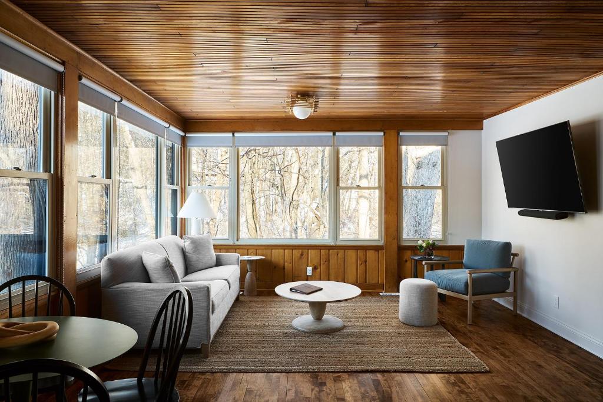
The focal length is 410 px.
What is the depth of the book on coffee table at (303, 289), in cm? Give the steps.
Edge pixels: (289, 289), (322, 289)
Actual size: about 33.0 cm
Apparent size = 322 - 289 = 33 px
Distance = focal length * actual size / apparent size = 410 * 33.0 / 33 = 410.0 cm
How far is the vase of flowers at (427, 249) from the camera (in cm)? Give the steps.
Edge pixels: (417, 245), (437, 245)
Actual size: about 25.4 cm
Apparent size = 437 - 417 = 20 px
Distance = focal length * actual size / apparent size = 410 * 25.4 / 20 = 520.7 cm
